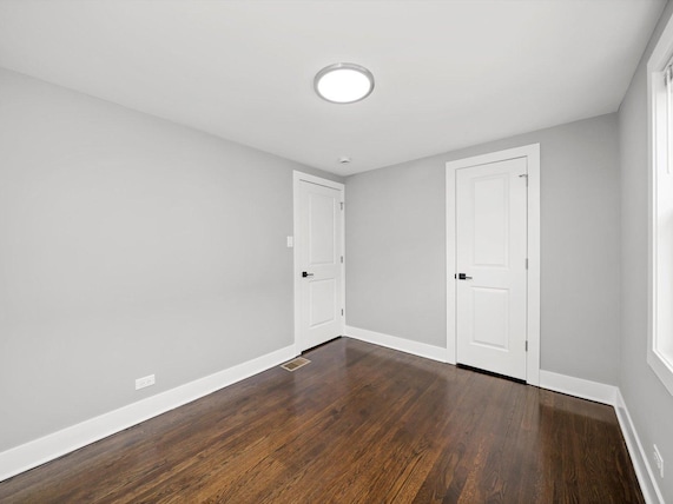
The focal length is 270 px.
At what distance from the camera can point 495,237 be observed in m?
2.73

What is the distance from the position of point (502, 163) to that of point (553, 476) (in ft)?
8.17

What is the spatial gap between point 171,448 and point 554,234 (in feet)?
11.3

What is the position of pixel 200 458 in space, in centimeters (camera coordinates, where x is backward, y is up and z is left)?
(-176, -132, 86)

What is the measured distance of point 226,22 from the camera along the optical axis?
4.36 feet

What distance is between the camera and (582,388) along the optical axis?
2276 millimetres

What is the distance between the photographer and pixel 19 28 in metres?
1.38

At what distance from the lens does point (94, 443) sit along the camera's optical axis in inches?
75.5

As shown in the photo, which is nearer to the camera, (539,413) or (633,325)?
(633,325)

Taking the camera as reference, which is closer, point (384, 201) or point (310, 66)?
point (310, 66)

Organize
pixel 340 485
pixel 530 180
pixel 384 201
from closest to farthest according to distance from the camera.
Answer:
pixel 340 485 < pixel 530 180 < pixel 384 201

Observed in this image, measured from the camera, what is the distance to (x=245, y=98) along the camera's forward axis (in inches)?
78.3

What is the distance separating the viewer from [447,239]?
3.05 m

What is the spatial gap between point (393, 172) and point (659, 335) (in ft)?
9.17

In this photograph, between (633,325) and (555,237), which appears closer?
(633,325)

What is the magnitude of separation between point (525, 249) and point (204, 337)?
10.3 ft

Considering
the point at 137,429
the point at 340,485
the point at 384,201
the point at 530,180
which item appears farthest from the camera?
the point at 384,201

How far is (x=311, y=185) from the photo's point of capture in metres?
3.59

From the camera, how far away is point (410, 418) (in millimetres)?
2099

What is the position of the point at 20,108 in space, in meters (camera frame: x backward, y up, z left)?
(-1.71, 0.87, 1.92)

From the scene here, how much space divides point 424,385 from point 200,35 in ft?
10.1

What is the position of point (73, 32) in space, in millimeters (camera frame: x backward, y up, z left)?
(-1405, 1105, 1317)

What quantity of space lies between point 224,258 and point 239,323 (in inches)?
26.9
